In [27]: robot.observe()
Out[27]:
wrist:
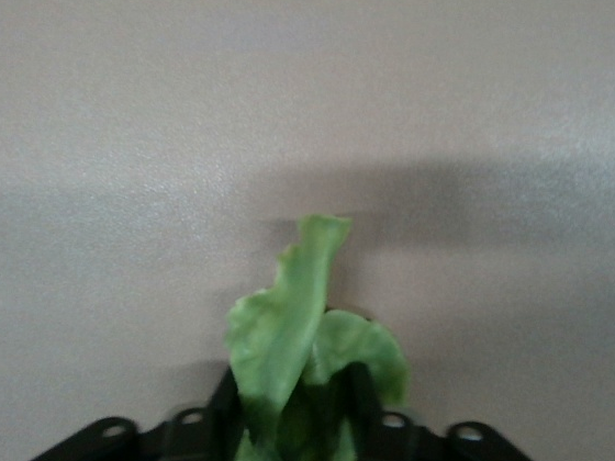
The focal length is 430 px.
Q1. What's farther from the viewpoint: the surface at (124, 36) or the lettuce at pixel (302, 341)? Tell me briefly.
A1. The surface at (124, 36), by depth.

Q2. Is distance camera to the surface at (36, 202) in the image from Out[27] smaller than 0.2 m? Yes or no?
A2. Yes.

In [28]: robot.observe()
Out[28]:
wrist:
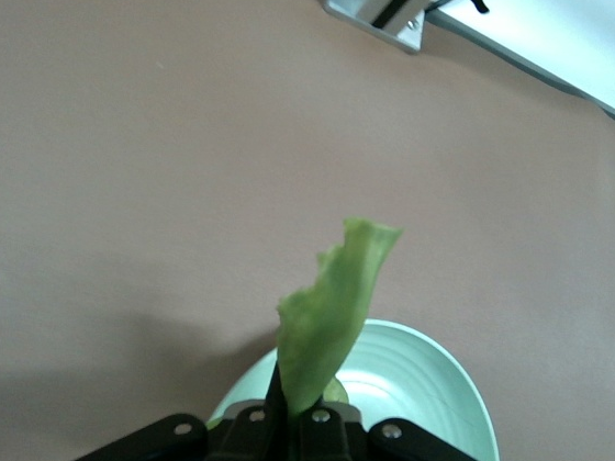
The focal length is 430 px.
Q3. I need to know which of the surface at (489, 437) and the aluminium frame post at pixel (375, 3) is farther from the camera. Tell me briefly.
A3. The aluminium frame post at pixel (375, 3) is the more distant one.

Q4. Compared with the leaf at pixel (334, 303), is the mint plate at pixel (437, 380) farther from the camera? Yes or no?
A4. Yes.

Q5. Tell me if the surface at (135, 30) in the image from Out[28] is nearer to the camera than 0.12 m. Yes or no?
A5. No.

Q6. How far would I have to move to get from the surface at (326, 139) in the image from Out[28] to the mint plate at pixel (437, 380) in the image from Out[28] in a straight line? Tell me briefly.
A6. The distance is about 0.173 m.

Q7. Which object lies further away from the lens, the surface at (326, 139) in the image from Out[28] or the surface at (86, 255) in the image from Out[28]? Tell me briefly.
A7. It would be the surface at (326, 139) in the image from Out[28].

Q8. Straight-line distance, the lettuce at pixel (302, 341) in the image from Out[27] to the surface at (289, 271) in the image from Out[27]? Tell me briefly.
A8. 0.022 m or so.

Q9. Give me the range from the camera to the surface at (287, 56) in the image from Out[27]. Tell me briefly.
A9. 0.145 m from the camera.

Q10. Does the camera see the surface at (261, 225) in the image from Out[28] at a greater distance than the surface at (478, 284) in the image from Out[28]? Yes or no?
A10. No.

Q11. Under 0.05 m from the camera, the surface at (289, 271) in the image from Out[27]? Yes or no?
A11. No.

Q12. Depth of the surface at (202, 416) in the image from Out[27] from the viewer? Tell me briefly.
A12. Estimated at 0.120 m.

